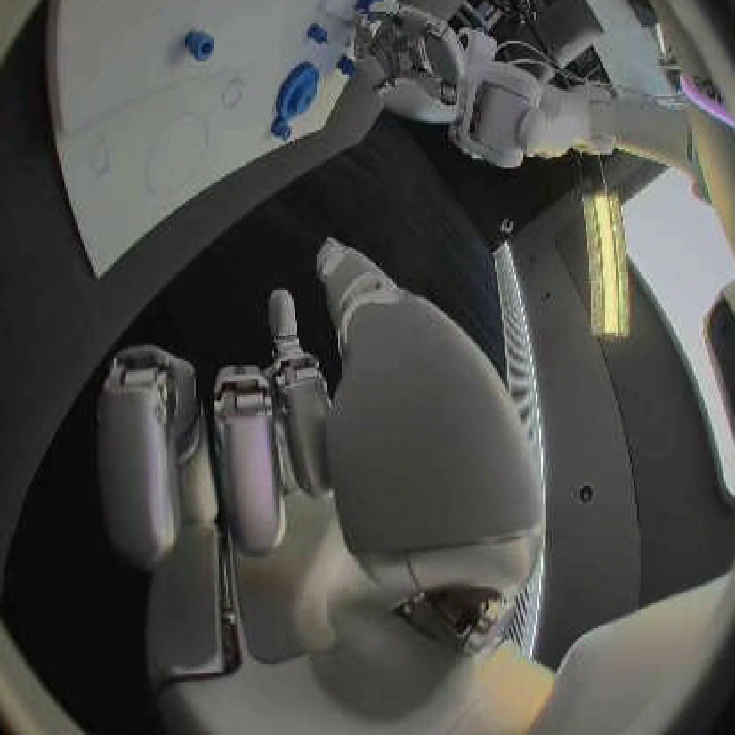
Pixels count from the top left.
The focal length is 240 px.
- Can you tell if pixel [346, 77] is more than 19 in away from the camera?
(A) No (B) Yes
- A
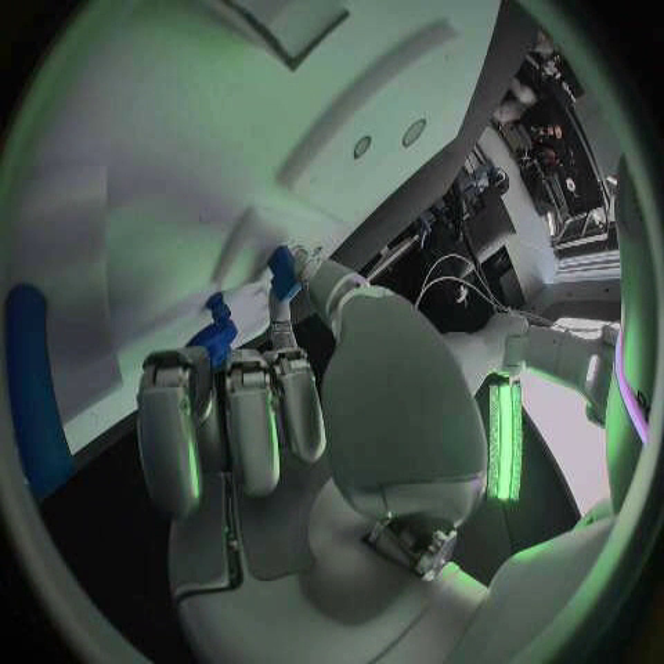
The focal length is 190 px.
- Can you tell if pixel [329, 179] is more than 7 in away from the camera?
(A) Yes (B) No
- B
